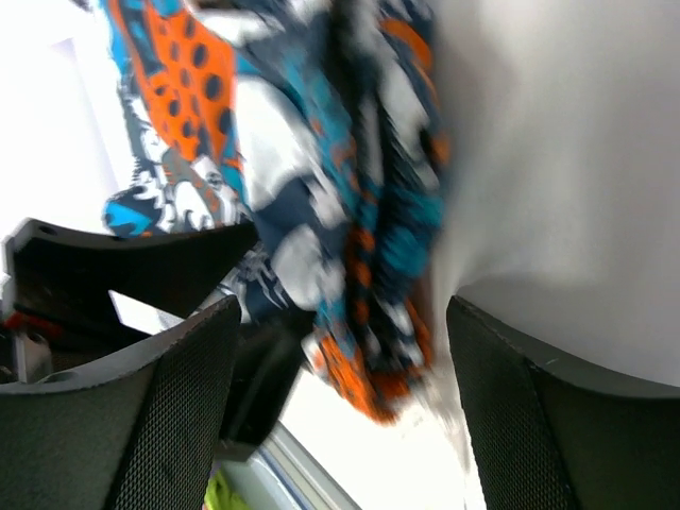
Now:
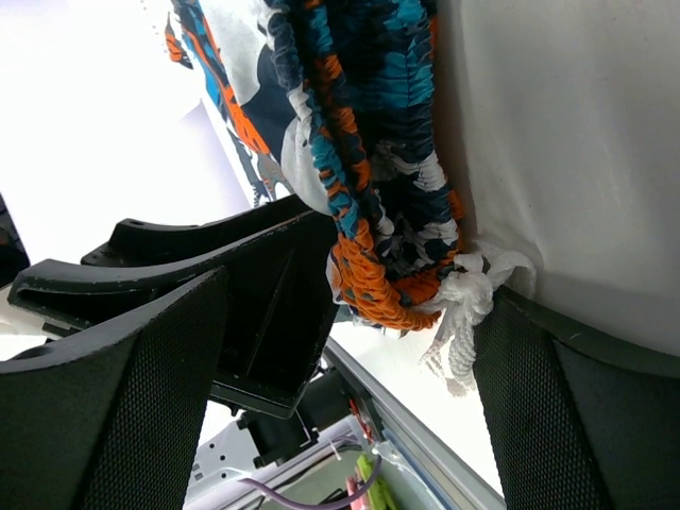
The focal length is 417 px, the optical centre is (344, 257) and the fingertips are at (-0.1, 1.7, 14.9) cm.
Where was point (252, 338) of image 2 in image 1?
[235, 408]
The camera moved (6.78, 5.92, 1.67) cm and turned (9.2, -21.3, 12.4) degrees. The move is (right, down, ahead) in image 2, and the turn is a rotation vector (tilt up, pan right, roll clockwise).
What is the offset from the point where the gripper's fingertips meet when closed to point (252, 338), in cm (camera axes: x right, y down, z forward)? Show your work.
Same point in image 1: (235, 408)
Lens distortion: small
Without the rotation = (235, 408) rotated by (-9.2, 21.3, -12.4) degrees = (434, 491)
Shift in x = 434 - 252 = 182 px
Pixels from centre = 434 - 344 = 90 px
Depth = (focal length · move right - pixels from centre · move ahead) / shift = (417 · 6.78 - 90 · 1.67) / 182 = (2827.26 - 150.3) / 182 = 2676.96 / 182 = 14.7 cm
Right of the camera = (x - centre x) · depth / focal length = (252 - 344) · 14.7 / 417 = -3.2 cm
Down from the camera = (y - centre y) · depth / focal length = (338 - 257) · 14.7 / 417 = 2.9 cm
From the fingertips = (right, down, depth) - fingertips = (-3.2, 2.9, 14.7) - (-0.1, 1.7, 14.9) = (-3.1, 1.2, -0.2) cm
Between the fingers? maybe
